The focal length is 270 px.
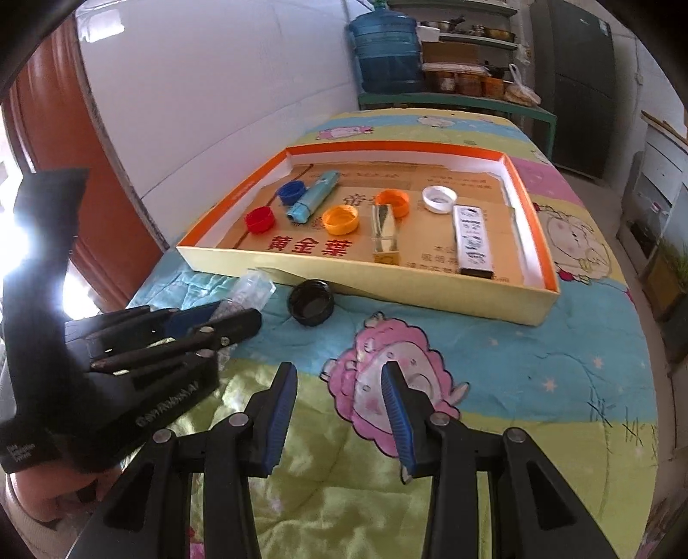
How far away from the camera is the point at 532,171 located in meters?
0.272

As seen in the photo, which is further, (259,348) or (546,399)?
(259,348)

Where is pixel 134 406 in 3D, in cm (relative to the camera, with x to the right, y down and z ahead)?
(-7.0, 3.6, 6.4)

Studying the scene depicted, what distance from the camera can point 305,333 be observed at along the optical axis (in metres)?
0.169

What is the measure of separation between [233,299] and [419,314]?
123 mm

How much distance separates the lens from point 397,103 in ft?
2.677

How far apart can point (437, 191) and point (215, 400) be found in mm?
250

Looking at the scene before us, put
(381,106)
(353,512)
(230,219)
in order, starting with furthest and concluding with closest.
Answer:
(381,106), (230,219), (353,512)

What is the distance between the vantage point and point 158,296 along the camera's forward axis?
225mm

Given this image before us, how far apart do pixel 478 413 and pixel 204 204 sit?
0.394 meters

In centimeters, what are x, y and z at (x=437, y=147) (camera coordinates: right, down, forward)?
(11.8, -18.9, 27.0)

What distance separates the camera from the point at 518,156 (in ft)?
1.016

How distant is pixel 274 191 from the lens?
294 mm

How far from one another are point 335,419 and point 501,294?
11.4 cm

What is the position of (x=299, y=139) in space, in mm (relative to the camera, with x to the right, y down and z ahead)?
(-90, -345, 485)

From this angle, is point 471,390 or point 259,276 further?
point 259,276

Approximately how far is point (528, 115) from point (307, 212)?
3.434 feet

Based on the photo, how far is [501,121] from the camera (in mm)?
473

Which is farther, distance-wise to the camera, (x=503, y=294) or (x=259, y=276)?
(x=259, y=276)

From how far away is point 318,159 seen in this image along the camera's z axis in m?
0.339

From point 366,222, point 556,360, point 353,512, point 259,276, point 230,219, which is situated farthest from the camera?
point 230,219

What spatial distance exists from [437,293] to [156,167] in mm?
338

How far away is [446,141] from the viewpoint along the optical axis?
1.182 feet
